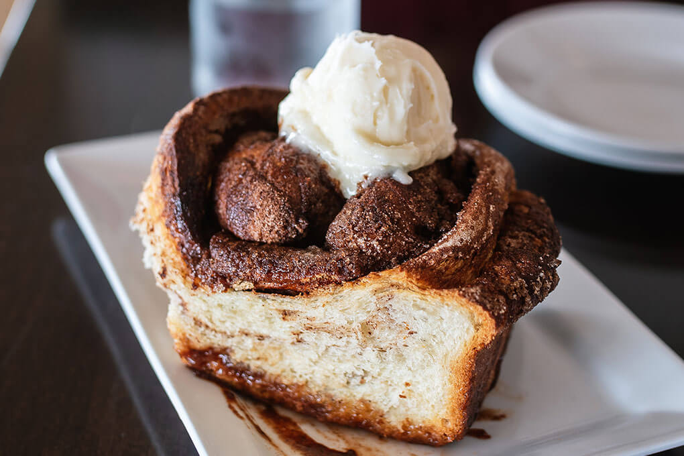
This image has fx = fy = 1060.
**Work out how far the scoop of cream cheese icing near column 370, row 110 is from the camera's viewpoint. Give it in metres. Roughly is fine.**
Close to 0.30m.

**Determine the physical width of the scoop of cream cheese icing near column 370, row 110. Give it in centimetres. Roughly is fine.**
Best guess: 5cm.

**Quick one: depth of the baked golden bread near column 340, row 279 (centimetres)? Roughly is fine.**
Close to 29cm.

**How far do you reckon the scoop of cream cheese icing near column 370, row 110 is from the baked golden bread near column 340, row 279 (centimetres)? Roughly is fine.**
The distance is about 5cm.

